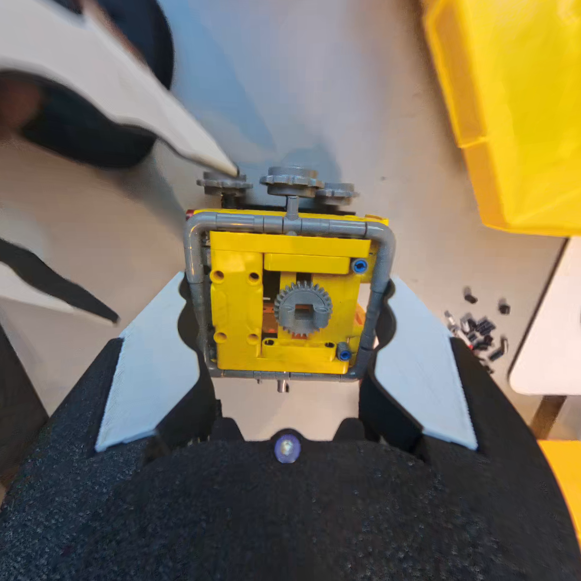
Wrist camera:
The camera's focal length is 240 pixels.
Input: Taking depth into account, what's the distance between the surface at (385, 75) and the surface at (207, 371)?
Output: Approximately 22.8 cm.
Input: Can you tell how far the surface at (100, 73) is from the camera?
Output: Looks like 8.1 cm.
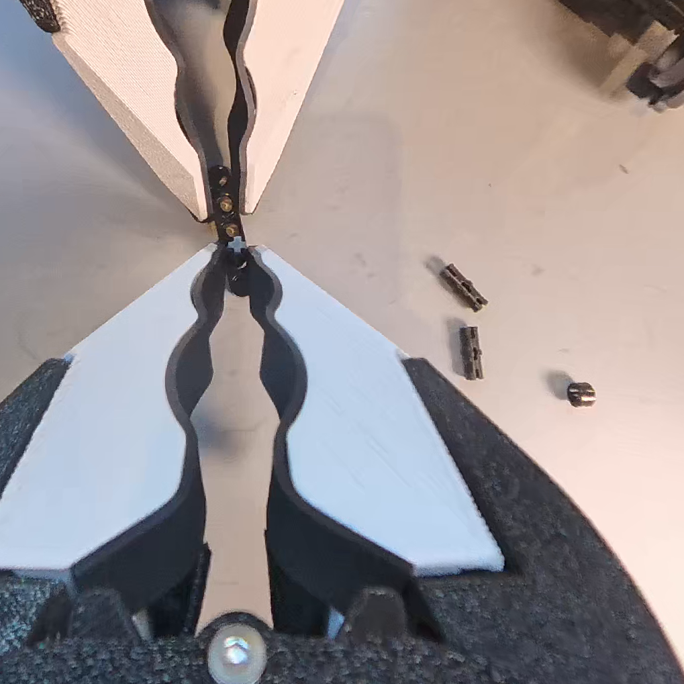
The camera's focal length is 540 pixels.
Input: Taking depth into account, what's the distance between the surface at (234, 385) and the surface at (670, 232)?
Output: Approximately 14.4 cm.
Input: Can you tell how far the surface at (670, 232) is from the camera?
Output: Looks like 18.9 cm.
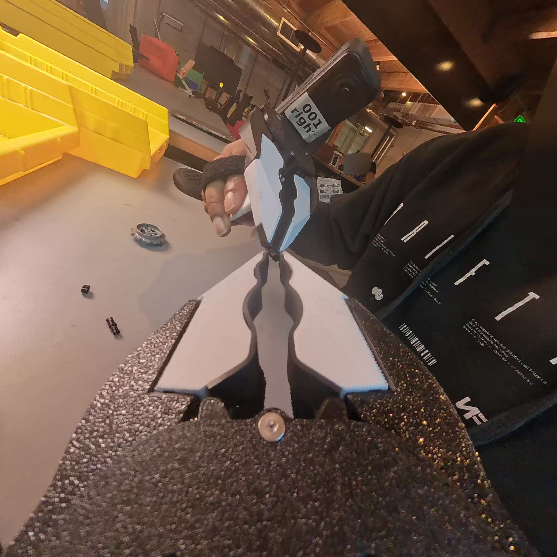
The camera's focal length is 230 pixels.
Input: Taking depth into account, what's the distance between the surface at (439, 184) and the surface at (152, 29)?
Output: Approximately 552.6 cm.
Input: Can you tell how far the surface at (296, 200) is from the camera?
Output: Looks like 18.3 cm.
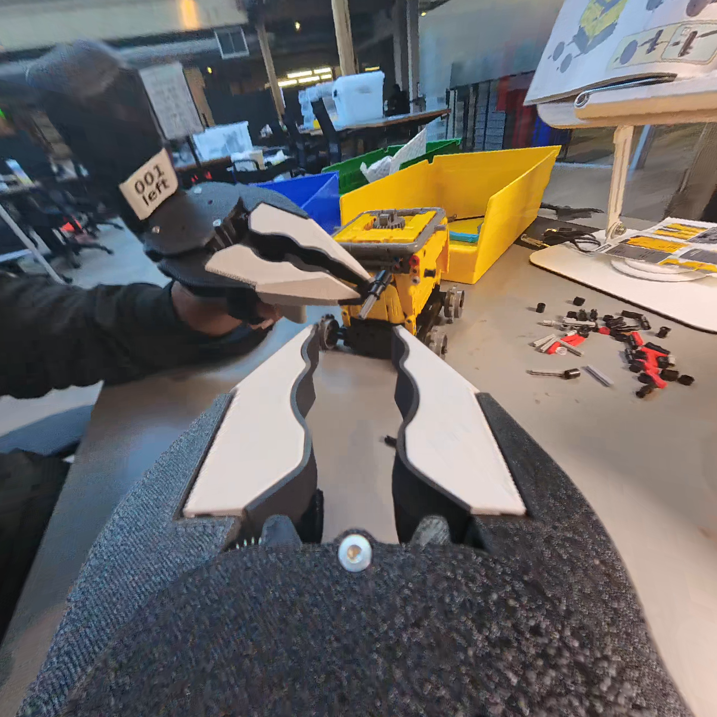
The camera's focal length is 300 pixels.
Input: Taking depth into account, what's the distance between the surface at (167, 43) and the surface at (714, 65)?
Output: Approximately 741.4 cm.
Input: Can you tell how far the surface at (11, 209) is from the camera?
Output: Looks like 312.0 cm.
